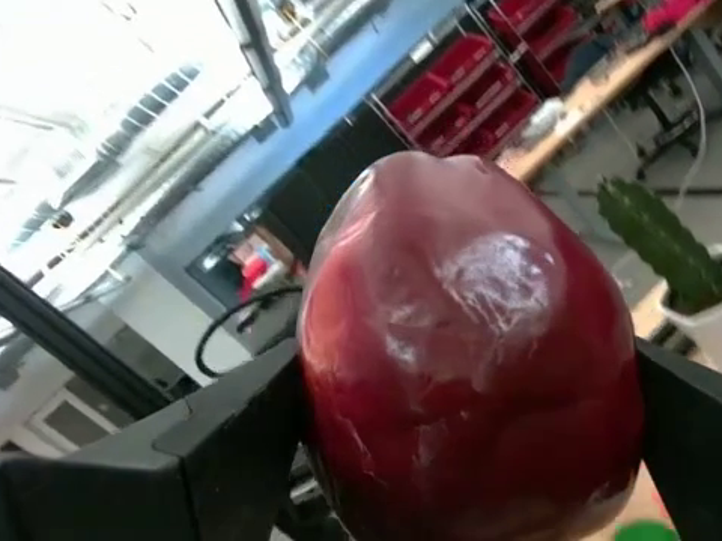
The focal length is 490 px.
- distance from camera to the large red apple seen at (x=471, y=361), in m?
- 0.074 m
